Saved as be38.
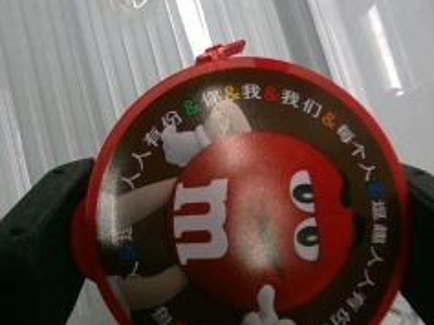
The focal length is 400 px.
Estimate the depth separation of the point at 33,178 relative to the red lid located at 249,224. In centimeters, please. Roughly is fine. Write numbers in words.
eight centimetres
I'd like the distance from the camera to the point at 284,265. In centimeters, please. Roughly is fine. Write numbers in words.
seven centimetres
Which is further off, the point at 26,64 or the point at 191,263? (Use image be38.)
the point at 26,64
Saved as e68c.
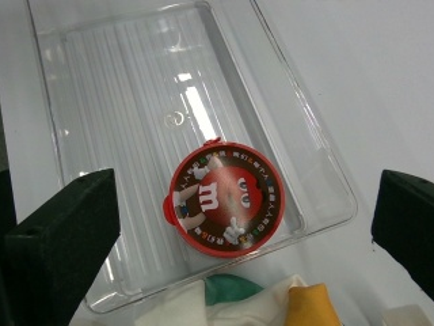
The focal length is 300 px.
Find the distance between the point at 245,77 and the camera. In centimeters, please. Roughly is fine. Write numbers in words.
twenty-eight centimetres
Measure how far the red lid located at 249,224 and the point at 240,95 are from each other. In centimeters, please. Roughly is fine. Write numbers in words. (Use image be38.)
two centimetres
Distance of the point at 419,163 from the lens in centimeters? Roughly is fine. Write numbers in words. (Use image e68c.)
twenty-six centimetres
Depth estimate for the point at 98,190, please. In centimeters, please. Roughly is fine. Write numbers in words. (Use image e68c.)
eight centimetres
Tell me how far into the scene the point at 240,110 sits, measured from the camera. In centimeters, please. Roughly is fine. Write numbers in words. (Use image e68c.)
twenty-seven centimetres
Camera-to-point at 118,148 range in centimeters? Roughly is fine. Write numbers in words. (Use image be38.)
seven centimetres
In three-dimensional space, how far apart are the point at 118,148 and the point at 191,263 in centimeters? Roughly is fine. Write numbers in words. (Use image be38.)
two centimetres
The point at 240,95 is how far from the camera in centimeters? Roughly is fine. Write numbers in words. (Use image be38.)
seven centimetres
